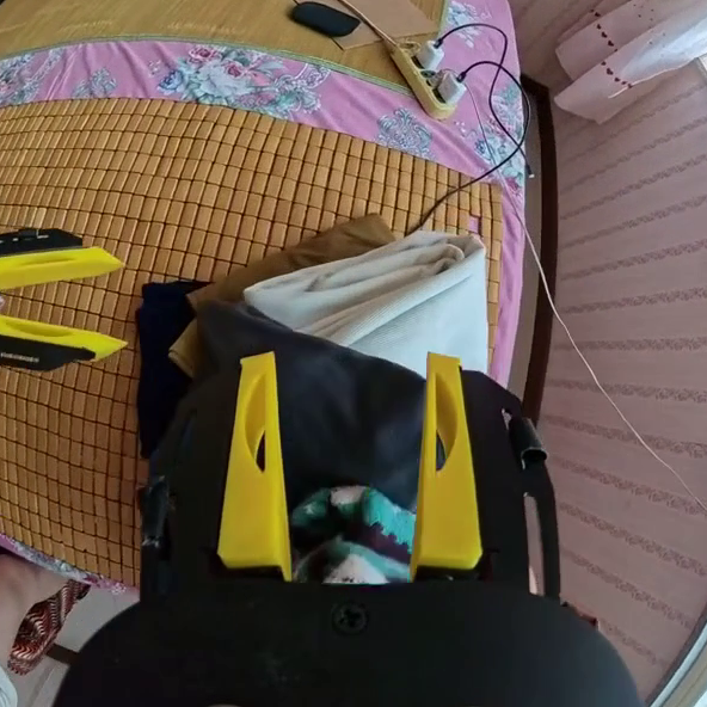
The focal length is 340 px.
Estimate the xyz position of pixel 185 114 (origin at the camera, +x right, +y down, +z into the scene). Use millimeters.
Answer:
(-296, -426, 462)

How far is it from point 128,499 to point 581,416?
128.9cm

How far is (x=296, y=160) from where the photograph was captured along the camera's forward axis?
50.9 centimetres

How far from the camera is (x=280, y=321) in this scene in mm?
343

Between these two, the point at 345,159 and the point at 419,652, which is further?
the point at 345,159

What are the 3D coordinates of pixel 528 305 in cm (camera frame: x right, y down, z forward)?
(71.8, -19.7, 126.3)

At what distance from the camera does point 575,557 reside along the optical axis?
0.849 metres

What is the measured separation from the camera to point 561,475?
1025mm

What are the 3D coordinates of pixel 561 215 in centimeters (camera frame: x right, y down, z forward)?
(90.5, -59.4, 122.3)

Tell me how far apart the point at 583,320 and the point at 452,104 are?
35.82 inches

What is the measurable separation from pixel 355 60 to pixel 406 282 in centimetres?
56.8

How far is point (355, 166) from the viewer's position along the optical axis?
534 mm

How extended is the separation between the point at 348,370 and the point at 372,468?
86 millimetres

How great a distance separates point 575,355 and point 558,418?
24.3 cm

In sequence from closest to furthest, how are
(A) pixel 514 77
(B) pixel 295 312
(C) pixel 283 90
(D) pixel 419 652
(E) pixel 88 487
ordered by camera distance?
1. (D) pixel 419 652
2. (B) pixel 295 312
3. (E) pixel 88 487
4. (C) pixel 283 90
5. (A) pixel 514 77

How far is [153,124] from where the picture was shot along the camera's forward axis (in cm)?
44.9

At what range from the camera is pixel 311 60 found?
0.520 metres

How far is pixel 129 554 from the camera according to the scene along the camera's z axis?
42.8 centimetres

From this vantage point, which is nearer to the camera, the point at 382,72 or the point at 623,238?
the point at 382,72

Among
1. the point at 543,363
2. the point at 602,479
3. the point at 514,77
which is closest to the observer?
the point at 514,77

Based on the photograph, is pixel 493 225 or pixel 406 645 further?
pixel 493 225

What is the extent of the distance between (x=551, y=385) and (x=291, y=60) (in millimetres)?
1327

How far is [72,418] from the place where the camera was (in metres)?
0.413
